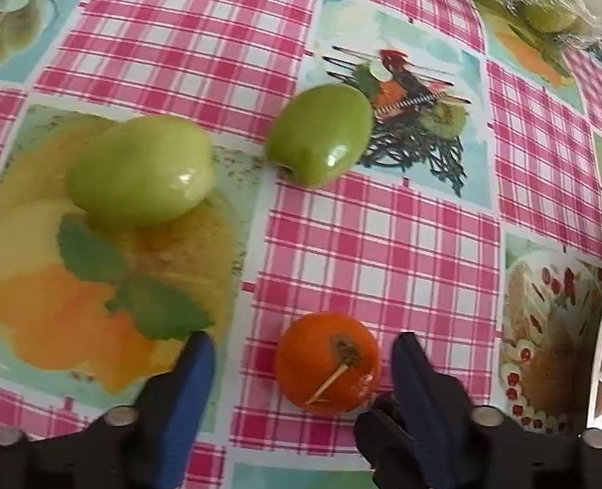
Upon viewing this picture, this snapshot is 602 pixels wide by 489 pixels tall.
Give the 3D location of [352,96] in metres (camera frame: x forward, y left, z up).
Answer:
(0.155, -0.021, 0.061)

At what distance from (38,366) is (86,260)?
0.046 meters

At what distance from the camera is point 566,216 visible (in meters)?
0.222

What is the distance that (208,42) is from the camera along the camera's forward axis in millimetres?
175

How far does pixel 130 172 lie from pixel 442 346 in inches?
5.87

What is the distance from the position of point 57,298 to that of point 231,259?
0.071 metres

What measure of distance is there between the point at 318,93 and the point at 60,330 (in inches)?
5.30

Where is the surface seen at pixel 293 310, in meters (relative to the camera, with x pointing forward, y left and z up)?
(0.155, 0.003, -0.026)

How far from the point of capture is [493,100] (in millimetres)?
226

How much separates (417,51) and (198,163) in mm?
165

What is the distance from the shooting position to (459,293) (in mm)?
180

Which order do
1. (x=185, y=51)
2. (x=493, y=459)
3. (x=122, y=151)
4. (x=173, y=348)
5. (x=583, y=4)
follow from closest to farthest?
(x=493, y=459) → (x=122, y=151) → (x=173, y=348) → (x=185, y=51) → (x=583, y=4)

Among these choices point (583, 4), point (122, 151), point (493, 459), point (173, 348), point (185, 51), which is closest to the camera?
point (493, 459)

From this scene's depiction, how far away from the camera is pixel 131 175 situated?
4.61 inches

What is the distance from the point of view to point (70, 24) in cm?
15.6

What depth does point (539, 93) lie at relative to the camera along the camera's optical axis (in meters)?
0.247

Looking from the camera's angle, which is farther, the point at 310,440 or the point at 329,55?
the point at 329,55

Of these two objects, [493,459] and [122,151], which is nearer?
[493,459]

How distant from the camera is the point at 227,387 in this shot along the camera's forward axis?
0.140 meters

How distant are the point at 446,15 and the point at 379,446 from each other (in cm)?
27.1

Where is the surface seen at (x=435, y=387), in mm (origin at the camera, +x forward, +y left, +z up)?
(88, -33, -35)

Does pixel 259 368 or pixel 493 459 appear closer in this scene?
pixel 493 459

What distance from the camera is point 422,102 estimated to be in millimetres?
205
